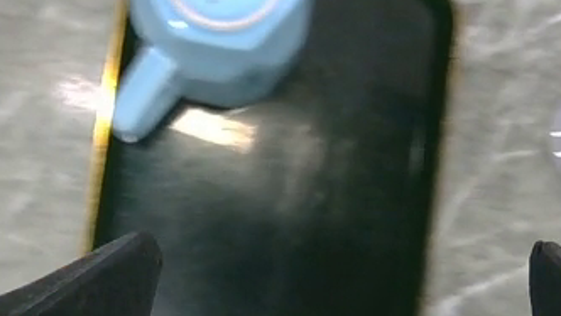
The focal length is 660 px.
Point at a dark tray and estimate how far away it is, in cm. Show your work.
Location: (286, 205)
Opposite edges: (89, 221), (425, 259)
Apparent size = sqrt((425 - 89)**2 + (259 - 221)**2) = 338 px
Actual size ~ 18.6 cm
Distance = focal length * actual size / apparent size = 660 * 18.6 / 338 = 36.3 cm
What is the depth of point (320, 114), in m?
0.375
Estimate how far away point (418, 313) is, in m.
0.386
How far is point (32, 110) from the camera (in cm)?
34.3
